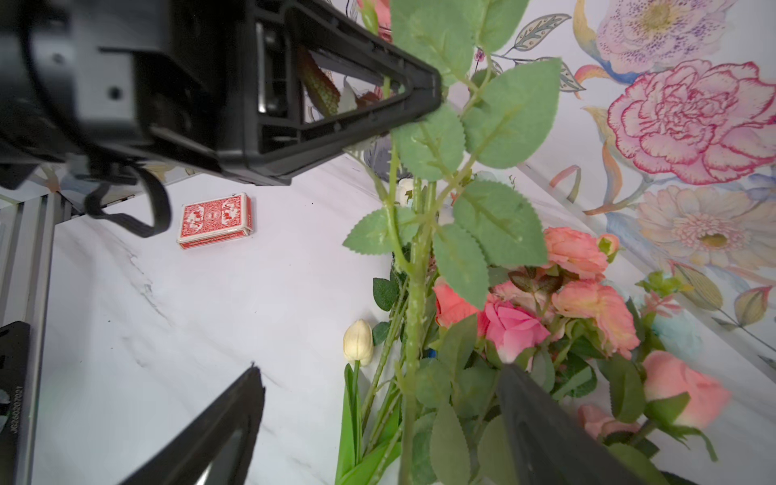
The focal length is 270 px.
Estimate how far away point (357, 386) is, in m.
0.28
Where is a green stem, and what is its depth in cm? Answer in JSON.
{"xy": [650, 425], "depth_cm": 23.2}
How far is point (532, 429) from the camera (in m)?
0.08
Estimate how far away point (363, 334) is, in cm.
29.5
